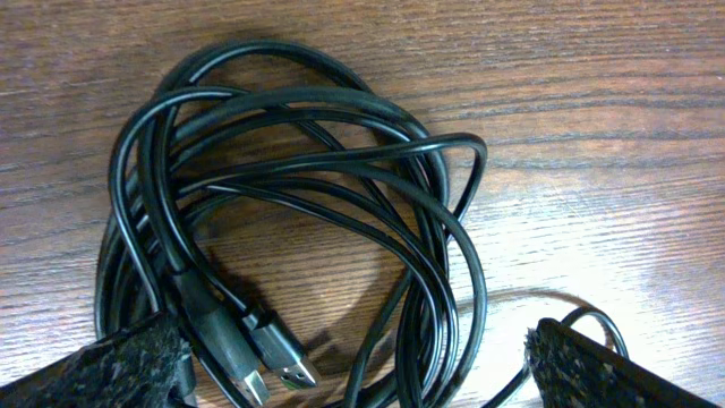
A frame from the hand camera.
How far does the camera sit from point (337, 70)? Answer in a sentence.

Point (337, 70) appears at a camera distance of 105 millimeters.

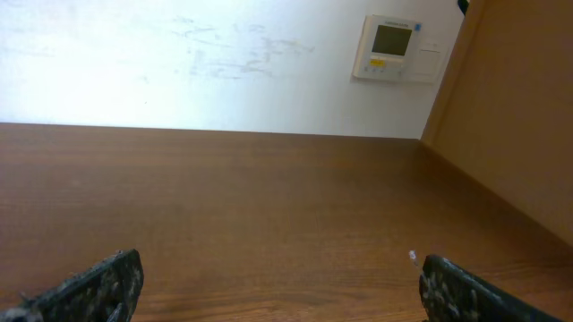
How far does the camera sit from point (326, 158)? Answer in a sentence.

Point (326, 158) appears at a camera distance of 584 millimeters.

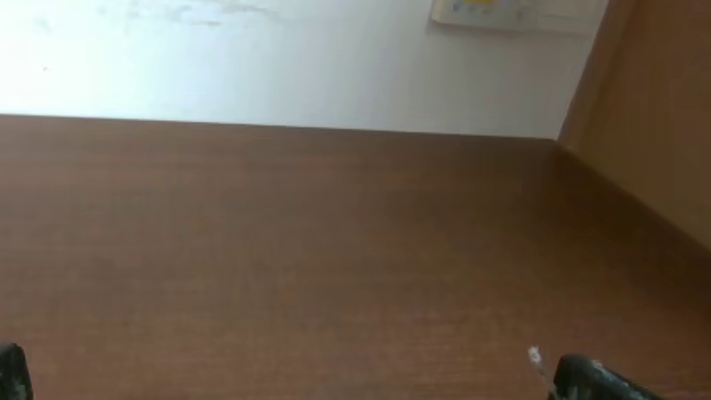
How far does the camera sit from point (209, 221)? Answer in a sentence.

Point (209, 221) appears at a camera distance of 444 millimeters.

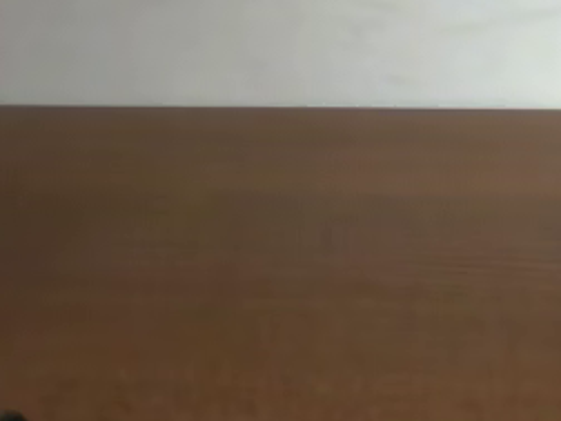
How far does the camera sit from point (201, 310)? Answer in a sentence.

Point (201, 310) appears at a camera distance of 401 millimeters.

